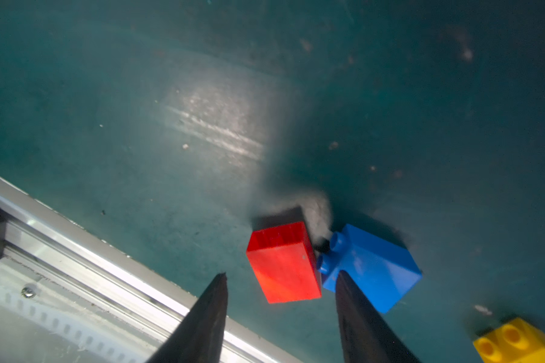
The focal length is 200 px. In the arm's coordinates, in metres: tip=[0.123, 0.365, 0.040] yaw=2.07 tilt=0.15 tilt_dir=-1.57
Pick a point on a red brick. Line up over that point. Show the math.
Red brick: at (284, 262)
Where the gripper would land: (278, 260)
Offset right in the picture ≈ 0.004 m
Offset up in the picture ≈ -0.001 m
Picture right, in the arm's axes = (cos(yaw), sin(yaw)) = (cos(2.07), sin(2.07)) = (-0.479, 0.878)
Picture up, in the arm's axes = (-sin(yaw), cos(yaw)) = (-0.878, -0.479)
Move = offset right × picture right + offset up × picture up = 0.004 × (-0.479, 0.878) + (-0.001) × (-0.878, -0.479) = (-0.001, 0.004) m
Target = tip + move = (0.123, 0.365) + (-0.001, 0.004) = (0.122, 0.369) m
Length of the move = √((-0.001)² + 0.004²) = 0.004 m
Lined up to begin with (within 0.02 m)? 0.004 < 0.02, so yes
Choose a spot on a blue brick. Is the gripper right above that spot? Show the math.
Blue brick: at (371, 266)
Where the gripper would land: (278, 260)
Offset right in the picture ≈ 0.047 m
Offset up in the picture ≈ 0.001 m
Picture right, in the arm's axes = (cos(yaw), sin(yaw)) = (cos(2.07), sin(2.07)) = (-0.479, 0.878)
Picture up, in the arm's axes = (-sin(yaw), cos(yaw)) = (-0.878, -0.479)
Move = offset right × picture right + offset up × picture up = 0.047 × (-0.479, 0.878) + 0.001 × (-0.878, -0.479) = (-0.023, 0.041) m
Target = tip + move = (0.123, 0.365) + (-0.023, 0.041) = (0.100, 0.406) m
Length of the move = √((-0.023)² + 0.041²) = 0.047 m
Lined up (within 0.02 m)? 0.047 ≥ 0.02, so no
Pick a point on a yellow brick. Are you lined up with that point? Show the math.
Yellow brick: at (517, 342)
Where the gripper would land: (278, 260)
Offset right in the picture ≈ 0.134 m
Offset up in the picture ≈ -0.046 m
Picture right, in the arm's axes = (cos(yaw), sin(yaw)) = (cos(2.07), sin(2.07)) = (-0.479, 0.878)
Picture up, in the arm's axes = (-sin(yaw), cos(yaw)) = (-0.878, -0.479)
Move = offset right × picture right + offset up × picture up = 0.134 × (-0.479, 0.878) + (-0.046) × (-0.878, -0.479) = (-0.024, 0.140) m
Target = tip + move = (0.123, 0.365) + (-0.024, 0.140) = (0.099, 0.505) m
Length of the move = √((-0.024)² + 0.140²) = 0.142 m
Lined up (within 0.02 m)? 0.142 ≥ 0.02, so no
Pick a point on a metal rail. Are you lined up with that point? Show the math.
Metal rail: at (79, 269)
Where the gripper would land: (278, 260)
Offset right in the picture ≈ -0.154 m
Offset up in the picture ≈ -0.045 m
Picture right, in the arm's axes = (cos(yaw), sin(yaw)) = (cos(2.07), sin(2.07)) = (-0.479, 0.878)
Picture up, in the arm's axes = (-sin(yaw), cos(yaw)) = (-0.878, -0.479)
Move = offset right × picture right + offset up × picture up = -0.154 × (-0.479, 0.878) + (-0.045) × (-0.878, -0.479) = (0.113, -0.114) m
Target = tip + move = (0.123, 0.365) + (0.113, -0.114) = (0.236, 0.251) m
Length of the move = √(0.113² + (-0.114)²) = 0.161 m
Lined up (within 0.02 m)? 0.161 ≥ 0.02, so no
